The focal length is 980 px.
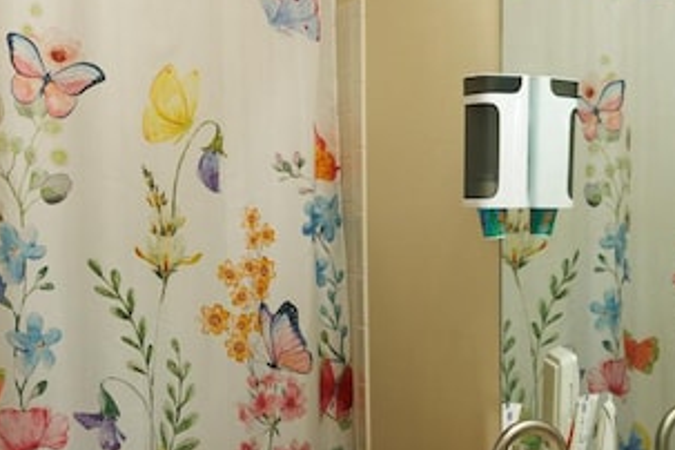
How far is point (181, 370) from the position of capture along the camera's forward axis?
6.92ft

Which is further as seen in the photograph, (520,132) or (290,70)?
(290,70)

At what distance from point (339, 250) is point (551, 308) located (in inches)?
27.0

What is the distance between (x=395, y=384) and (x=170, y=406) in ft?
1.59

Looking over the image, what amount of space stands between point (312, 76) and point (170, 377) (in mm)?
738

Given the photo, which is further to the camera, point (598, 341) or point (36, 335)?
point (36, 335)

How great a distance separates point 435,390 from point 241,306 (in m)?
0.47

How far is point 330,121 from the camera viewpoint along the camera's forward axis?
2.27m

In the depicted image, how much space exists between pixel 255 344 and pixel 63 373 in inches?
15.8

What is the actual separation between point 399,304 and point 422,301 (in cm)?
9

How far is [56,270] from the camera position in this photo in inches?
79.9

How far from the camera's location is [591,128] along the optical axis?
162 cm

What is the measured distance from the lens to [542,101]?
5.32ft

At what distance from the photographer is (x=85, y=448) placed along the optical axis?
2.05 metres

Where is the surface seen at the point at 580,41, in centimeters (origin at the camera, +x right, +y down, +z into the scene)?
(41, -31, 165)

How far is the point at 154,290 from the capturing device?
2095 millimetres

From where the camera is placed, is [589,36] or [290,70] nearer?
[589,36]

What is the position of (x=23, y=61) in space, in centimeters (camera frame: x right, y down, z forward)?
(-61, -32, 202)

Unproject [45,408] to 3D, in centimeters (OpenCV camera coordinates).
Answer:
(-59, 37, 202)

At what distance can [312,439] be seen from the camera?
88.4 inches

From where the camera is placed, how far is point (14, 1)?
2013 mm
